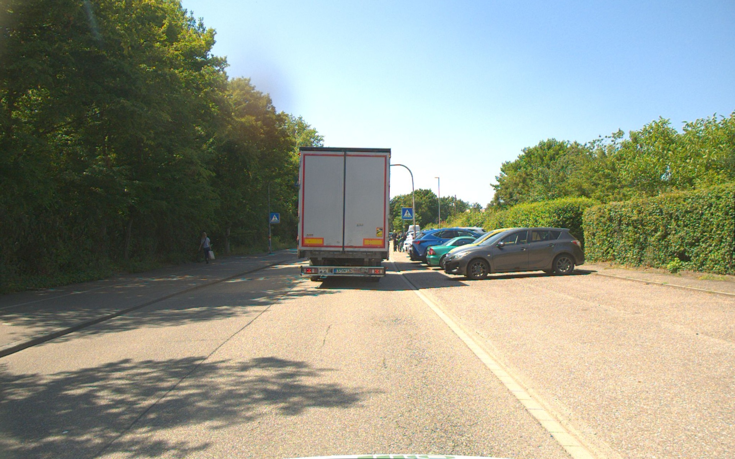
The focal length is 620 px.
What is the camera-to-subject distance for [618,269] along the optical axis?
20252 mm

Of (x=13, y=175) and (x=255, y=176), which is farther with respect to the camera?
(x=255, y=176)

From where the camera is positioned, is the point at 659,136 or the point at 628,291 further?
the point at 659,136

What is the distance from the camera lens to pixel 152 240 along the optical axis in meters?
29.7

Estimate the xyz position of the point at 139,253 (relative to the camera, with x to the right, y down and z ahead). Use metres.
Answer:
(-10.99, 1.26, 28.98)

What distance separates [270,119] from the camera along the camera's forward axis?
4593 centimetres

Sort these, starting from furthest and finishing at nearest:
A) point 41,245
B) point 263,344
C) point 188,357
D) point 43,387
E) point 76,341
point 41,245
point 76,341
point 263,344
point 188,357
point 43,387

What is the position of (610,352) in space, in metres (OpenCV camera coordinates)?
(2.94, 1.49, 7.66)

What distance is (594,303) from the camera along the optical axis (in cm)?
1225

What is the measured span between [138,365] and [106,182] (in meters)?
17.0

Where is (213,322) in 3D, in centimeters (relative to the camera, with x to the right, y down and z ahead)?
(-302, 173, 1161)

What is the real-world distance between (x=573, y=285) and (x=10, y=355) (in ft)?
41.9

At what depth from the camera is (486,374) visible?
267 inches

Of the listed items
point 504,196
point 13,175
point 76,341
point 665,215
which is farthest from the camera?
point 504,196

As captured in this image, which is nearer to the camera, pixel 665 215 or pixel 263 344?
pixel 263 344

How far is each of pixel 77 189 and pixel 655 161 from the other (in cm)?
2099

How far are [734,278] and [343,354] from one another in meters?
10.9

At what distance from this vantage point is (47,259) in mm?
20006

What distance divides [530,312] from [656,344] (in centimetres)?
358

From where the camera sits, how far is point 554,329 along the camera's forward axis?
31.2 feet

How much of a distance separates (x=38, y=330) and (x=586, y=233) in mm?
19524

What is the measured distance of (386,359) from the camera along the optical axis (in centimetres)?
772

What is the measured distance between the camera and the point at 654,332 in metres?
8.67
